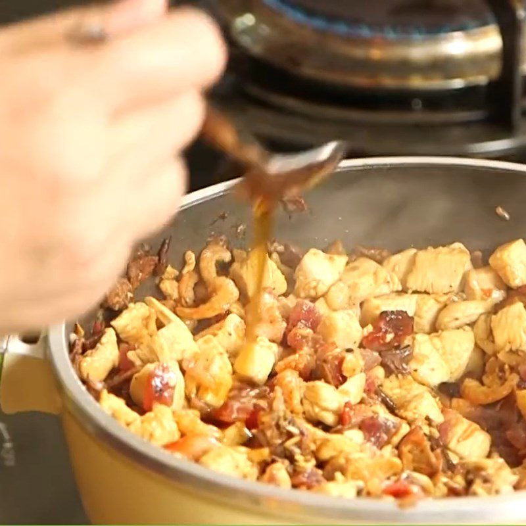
How much farther than pixel (25,109) is the diced chicken piece seen at (209,373) from the camera?
Estimated 15 cm.
I'd like the distance from the camera to the tomato piece seen at (388,331).
Its depth is about 56 cm.
Give me the range from the camera to pixel (223,246).
Roughly 58 cm from the viewpoint.
What's the camera depth reading for pixel (500,215)?
Around 58 cm.
From where this photo was taken, how far away is pixel (407,395)?
I'd say 54 cm.
